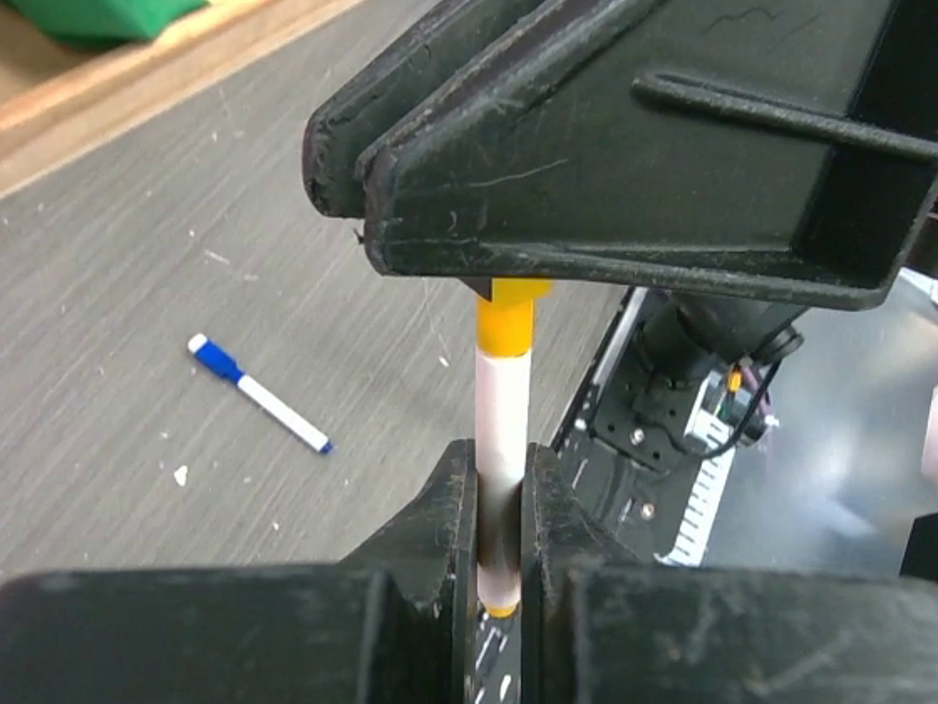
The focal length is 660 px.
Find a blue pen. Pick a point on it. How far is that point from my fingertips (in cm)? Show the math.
Where the fingertips would meet: pixel (494, 456), depth ≈ 14.9 cm
Blue pen: pixel (223, 366), depth ≈ 40.9 cm
Ahead = object depth − fingertip depth = 40.9 − 14.9 = 26.0 cm
Right of the fingertips ≈ -17.4 cm
Down from the fingertips ≈ -2.7 cm
Total distance = √(ahead² + right² + down²) = √(26.0² + (-17.4)² + (-2.7)²) = 31.4 cm
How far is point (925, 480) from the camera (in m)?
0.575
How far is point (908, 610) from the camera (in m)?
0.034
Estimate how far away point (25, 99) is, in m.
0.393
